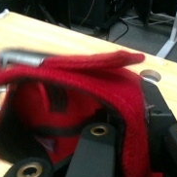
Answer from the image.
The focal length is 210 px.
- camera range to the red strap at [64, 84]: 8.3 cm
- nearer the camera, the spot at pixel [151, 121] or the spot at pixel [159, 13]: the spot at pixel [151, 121]
- the spot at pixel [118, 64] → the red strap at [64, 84] length: 2.2 cm
- the spot at pixel [47, 17] depth from viewpoint: 170.8 cm
- deeper of the spot at pixel [62, 135] and the spot at pixel [118, 64]: the spot at pixel [62, 135]
